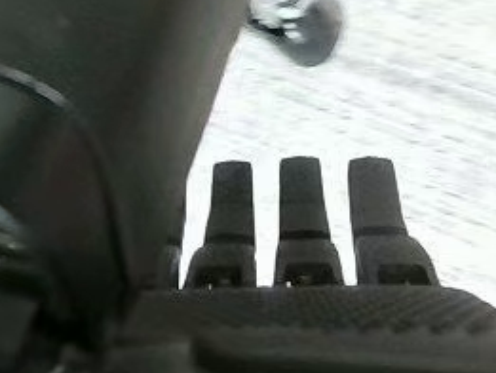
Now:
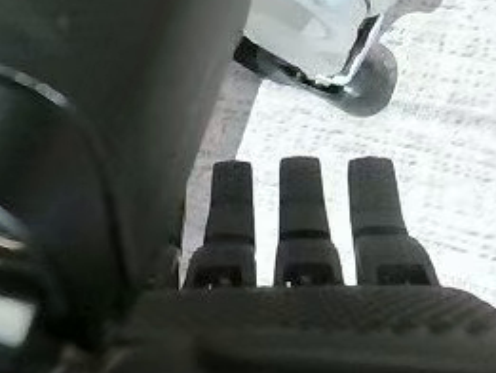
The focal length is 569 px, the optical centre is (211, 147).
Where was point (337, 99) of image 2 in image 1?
[282, 42]
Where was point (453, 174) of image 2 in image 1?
[382, 132]
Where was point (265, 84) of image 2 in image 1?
hidden
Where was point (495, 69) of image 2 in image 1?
[438, 34]
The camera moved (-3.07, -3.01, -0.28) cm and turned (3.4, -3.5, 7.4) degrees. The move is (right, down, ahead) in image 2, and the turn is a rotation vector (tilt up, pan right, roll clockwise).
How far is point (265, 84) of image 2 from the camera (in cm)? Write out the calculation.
In image 1: hidden, so can't triangulate
Depth: about 61.2 cm
